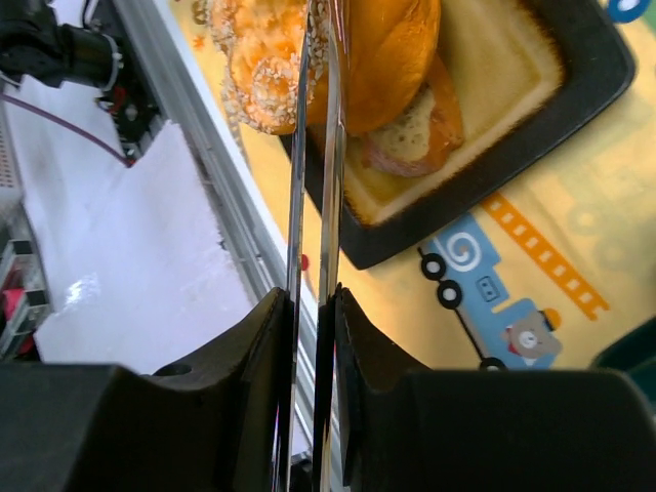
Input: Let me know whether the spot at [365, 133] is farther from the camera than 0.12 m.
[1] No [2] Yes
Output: [2]
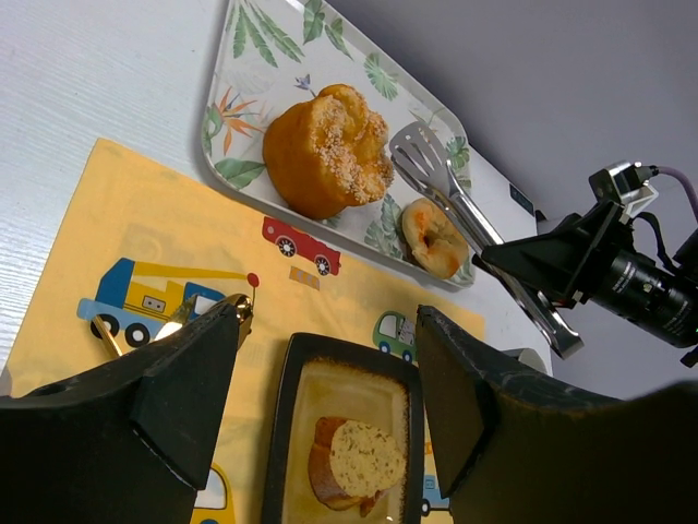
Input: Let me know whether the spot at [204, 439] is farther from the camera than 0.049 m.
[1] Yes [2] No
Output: [1]
